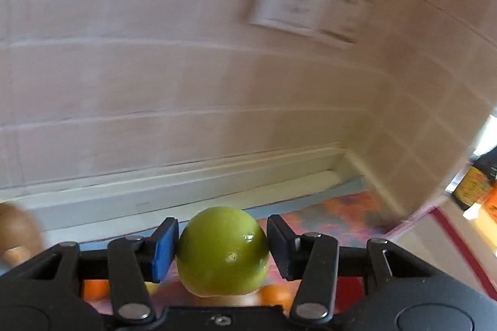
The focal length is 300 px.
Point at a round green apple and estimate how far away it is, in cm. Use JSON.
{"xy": [222, 256], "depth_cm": 12.6}
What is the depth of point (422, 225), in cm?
41.0
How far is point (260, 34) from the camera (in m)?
0.282
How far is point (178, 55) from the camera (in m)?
0.254
